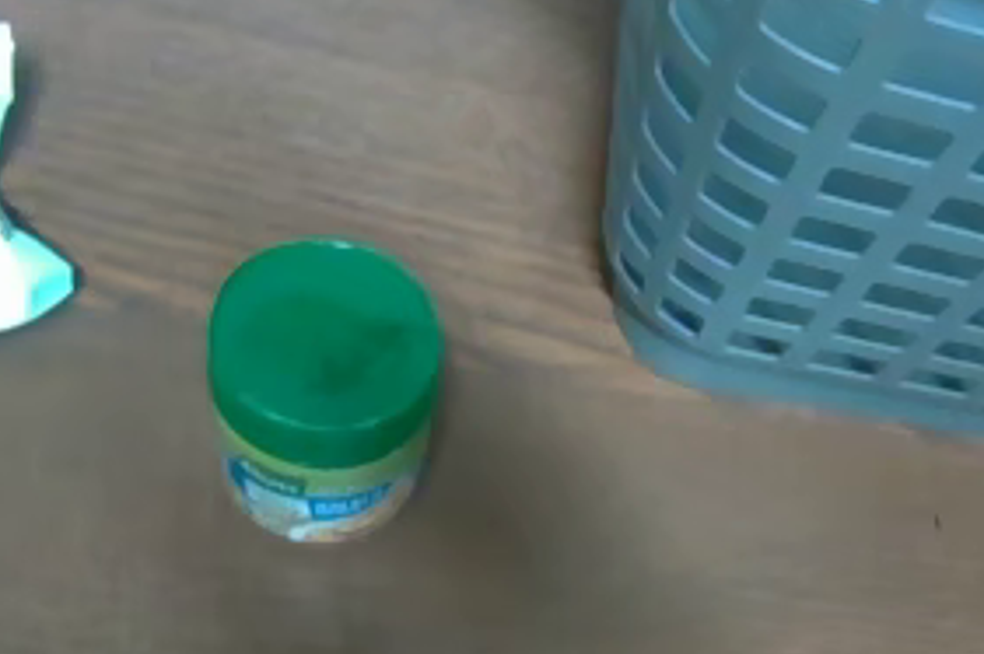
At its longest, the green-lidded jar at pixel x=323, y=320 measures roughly 95 millimetres.
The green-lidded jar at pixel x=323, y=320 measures 61 millimetres across.
